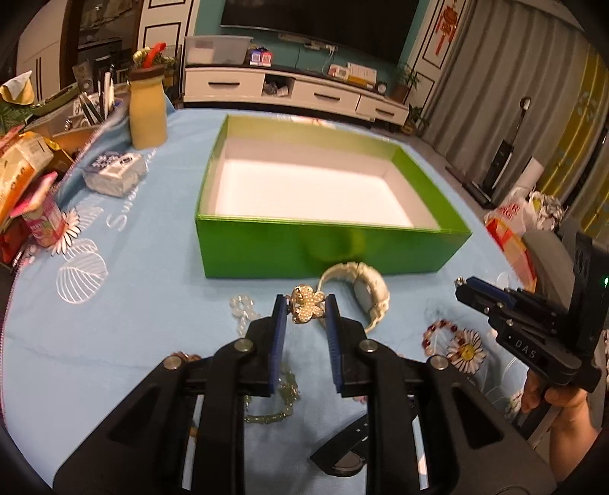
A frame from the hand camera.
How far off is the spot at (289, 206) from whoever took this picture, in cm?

28.1 cm.

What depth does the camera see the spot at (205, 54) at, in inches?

45.5 in.

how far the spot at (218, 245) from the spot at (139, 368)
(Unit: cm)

11.9 cm.

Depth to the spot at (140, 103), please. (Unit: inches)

9.8 in.

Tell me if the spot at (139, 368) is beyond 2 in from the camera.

Yes.

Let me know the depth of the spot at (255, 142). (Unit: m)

0.307 m.

